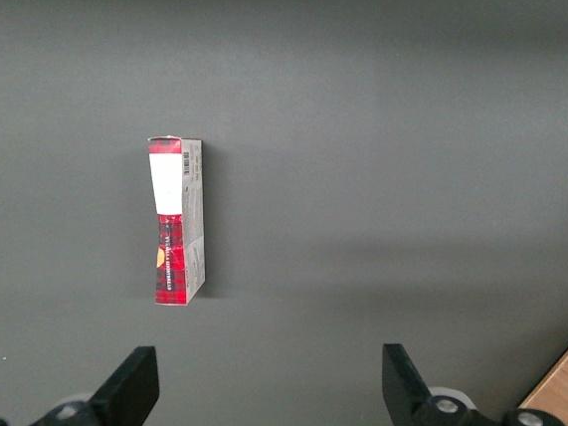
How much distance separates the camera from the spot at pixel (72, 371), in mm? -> 588 millimeters
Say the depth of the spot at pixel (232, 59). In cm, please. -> 50.4 centimeters
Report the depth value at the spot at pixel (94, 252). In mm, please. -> 553 millimeters
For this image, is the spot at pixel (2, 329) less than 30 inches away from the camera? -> yep
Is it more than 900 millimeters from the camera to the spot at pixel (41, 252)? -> nope
